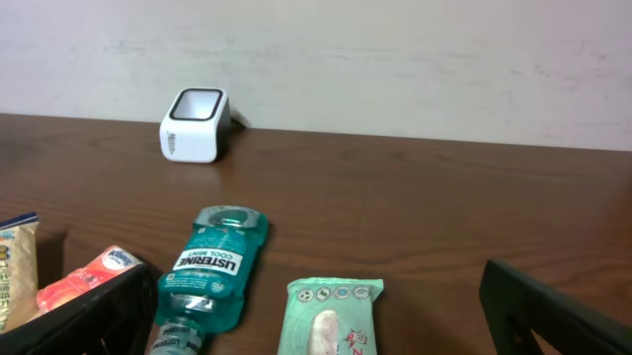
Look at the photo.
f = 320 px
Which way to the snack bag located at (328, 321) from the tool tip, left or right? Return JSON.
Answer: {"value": "right"}
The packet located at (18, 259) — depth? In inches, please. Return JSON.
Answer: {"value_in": 10.8}
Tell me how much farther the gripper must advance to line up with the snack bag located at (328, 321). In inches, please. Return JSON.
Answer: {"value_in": 3.7}
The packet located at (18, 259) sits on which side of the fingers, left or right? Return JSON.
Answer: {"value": "left"}
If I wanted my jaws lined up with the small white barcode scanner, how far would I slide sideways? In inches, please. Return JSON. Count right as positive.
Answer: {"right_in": -7.0}
